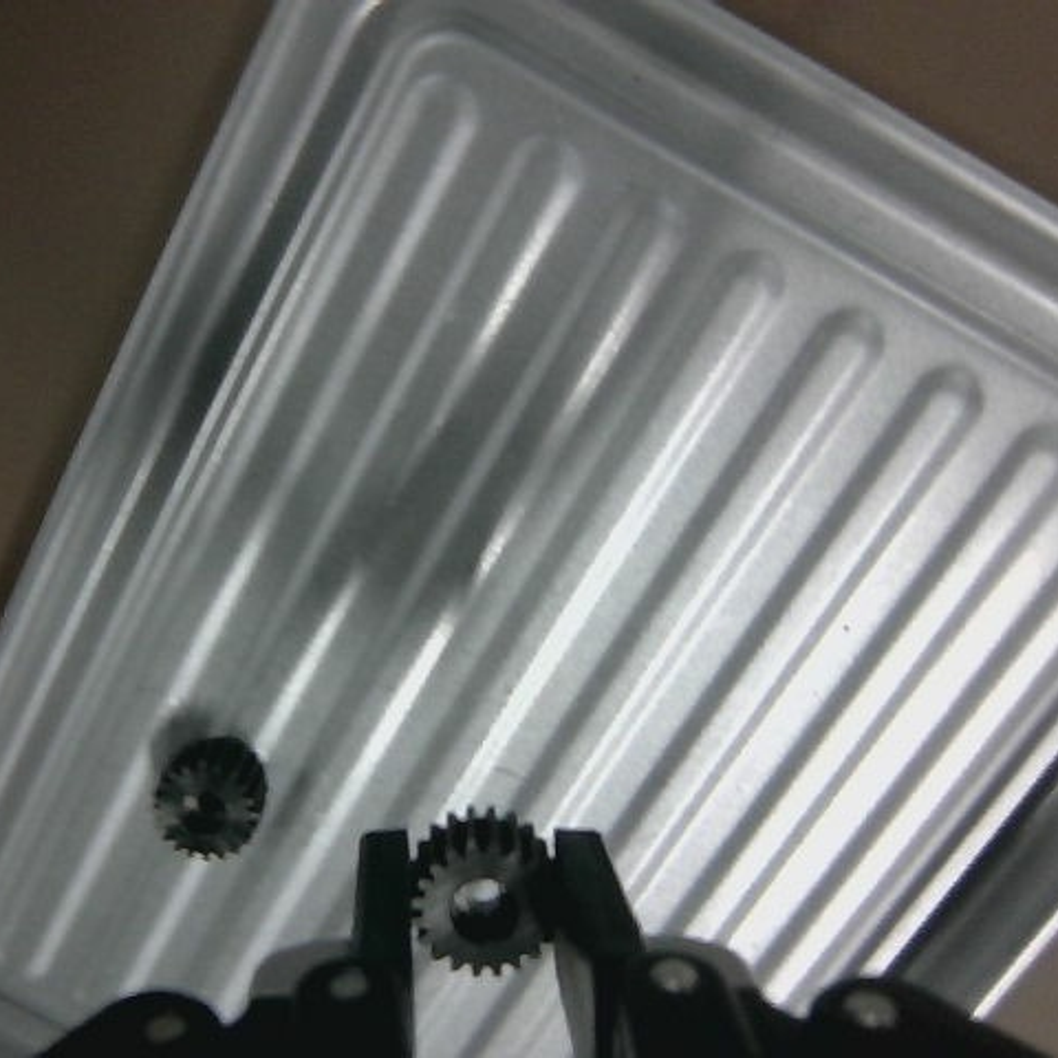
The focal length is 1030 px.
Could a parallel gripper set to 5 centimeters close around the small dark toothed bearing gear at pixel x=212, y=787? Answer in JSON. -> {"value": true}
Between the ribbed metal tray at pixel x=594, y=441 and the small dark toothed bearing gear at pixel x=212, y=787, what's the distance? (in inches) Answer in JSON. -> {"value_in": 3.9}
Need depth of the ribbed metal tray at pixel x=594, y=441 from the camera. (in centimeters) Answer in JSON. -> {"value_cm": 18.8}
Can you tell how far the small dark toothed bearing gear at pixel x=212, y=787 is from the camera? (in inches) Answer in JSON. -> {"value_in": 7.8}
